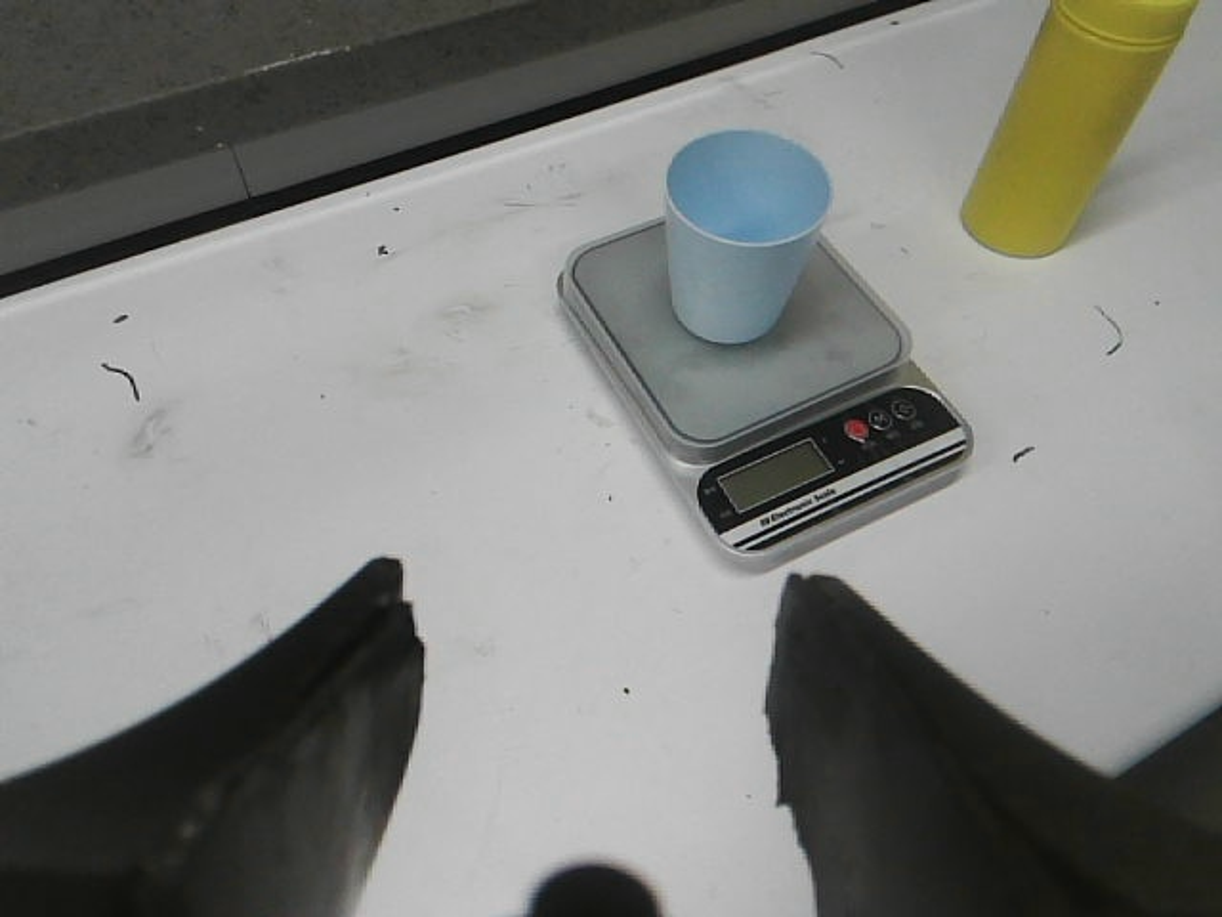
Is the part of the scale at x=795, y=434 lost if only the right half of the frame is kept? no
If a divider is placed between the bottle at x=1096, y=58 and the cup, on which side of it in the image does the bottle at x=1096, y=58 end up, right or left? right
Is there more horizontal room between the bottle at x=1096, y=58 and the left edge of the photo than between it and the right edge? yes
